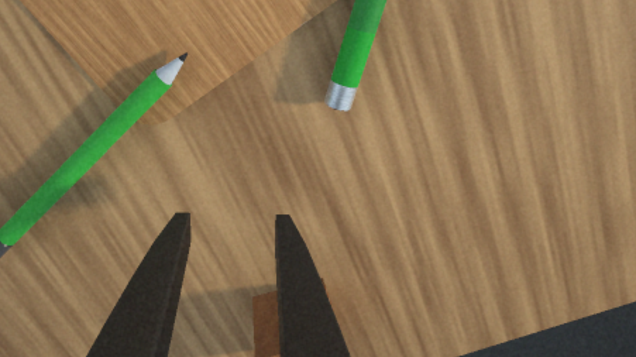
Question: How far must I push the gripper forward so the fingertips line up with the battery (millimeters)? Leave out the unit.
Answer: 23

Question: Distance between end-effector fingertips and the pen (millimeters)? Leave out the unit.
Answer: 65

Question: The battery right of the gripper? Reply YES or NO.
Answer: YES

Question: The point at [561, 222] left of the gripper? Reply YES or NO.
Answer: NO

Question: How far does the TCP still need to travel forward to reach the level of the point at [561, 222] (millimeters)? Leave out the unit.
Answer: 41

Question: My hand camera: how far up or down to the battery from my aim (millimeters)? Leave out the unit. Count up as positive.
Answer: 59

